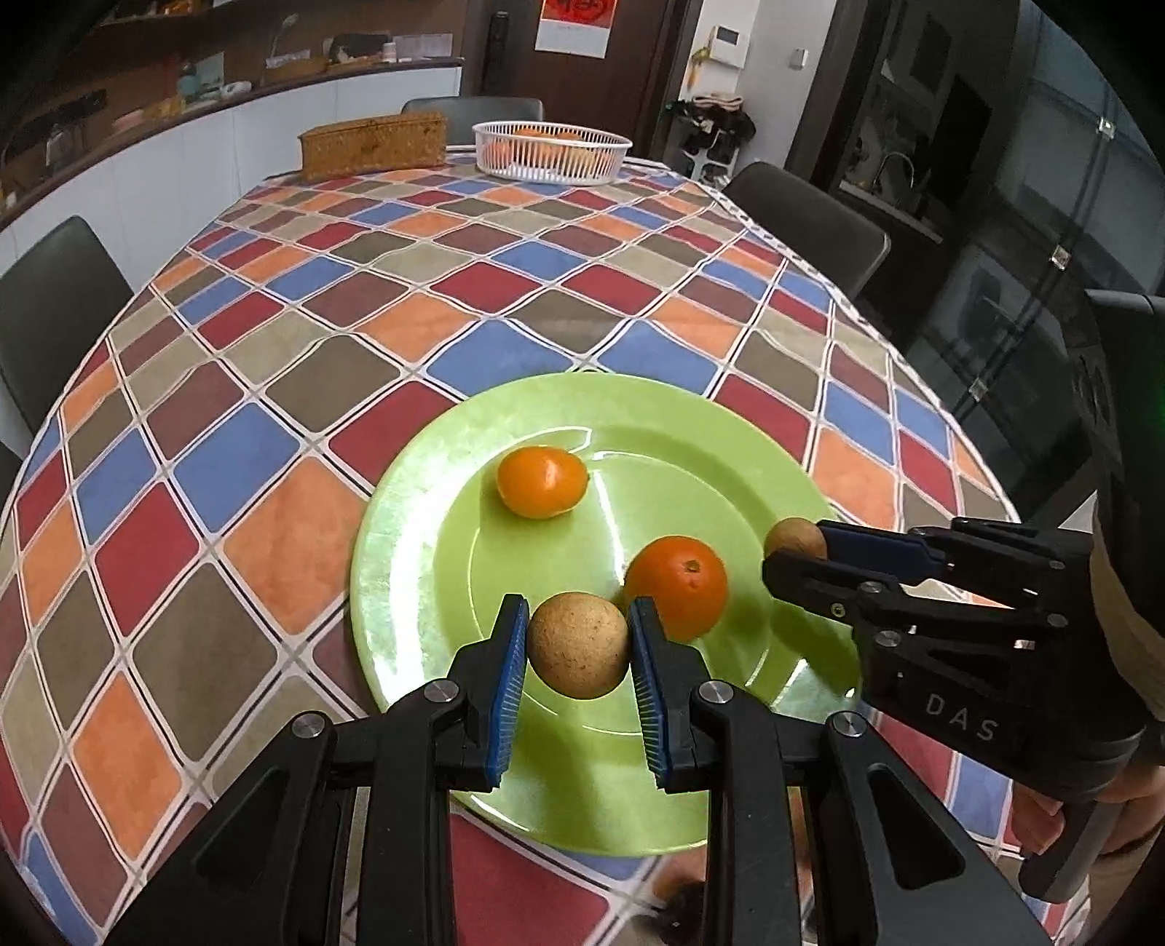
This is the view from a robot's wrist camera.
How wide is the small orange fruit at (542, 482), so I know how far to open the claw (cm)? Around 3.8 centimeters
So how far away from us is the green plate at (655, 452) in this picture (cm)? Around 22.4 centimeters
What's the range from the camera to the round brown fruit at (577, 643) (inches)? Around 4.0 inches
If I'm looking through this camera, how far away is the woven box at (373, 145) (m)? Around 0.507 meters
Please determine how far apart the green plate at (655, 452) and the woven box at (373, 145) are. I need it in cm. Around 72.0 centimeters
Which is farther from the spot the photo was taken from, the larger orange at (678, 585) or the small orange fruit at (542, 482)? The small orange fruit
